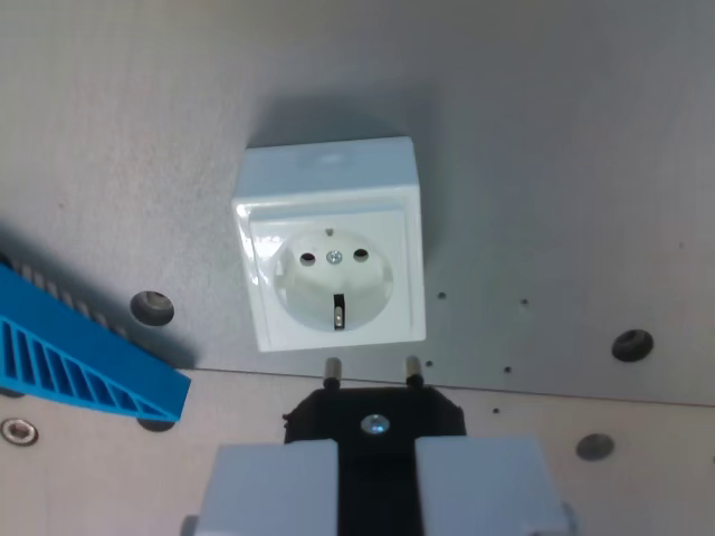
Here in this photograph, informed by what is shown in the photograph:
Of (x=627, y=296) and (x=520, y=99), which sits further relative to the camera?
(x=627, y=296)

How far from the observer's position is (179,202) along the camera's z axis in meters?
0.265

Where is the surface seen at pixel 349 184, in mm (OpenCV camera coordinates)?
(-3, -30, 220)

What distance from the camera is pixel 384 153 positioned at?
23.9cm

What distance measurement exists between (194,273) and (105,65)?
86mm

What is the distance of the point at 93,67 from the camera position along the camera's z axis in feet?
0.785

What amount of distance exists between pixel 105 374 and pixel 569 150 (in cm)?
19.7

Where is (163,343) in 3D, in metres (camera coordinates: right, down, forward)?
(-0.086, 0.030, 0.298)

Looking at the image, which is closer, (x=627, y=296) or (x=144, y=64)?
(x=144, y=64)

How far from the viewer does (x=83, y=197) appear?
26.4cm

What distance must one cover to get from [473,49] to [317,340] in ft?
0.377

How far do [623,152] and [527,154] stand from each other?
3.6 cm

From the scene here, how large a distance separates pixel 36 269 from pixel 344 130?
14.0 centimetres

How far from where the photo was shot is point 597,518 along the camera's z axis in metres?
0.357

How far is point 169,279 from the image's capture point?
28.2 centimetres

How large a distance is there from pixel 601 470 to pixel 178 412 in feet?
0.681

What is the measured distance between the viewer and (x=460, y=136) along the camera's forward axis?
25.2cm

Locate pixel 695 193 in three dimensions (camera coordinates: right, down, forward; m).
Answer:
(0.130, -0.032, 0.265)

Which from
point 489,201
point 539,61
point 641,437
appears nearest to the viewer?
point 539,61

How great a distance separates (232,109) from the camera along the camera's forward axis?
247 mm

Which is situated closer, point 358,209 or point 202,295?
point 358,209

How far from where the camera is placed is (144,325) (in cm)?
29.4

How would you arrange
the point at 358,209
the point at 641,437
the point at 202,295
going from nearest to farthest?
the point at 358,209
the point at 202,295
the point at 641,437
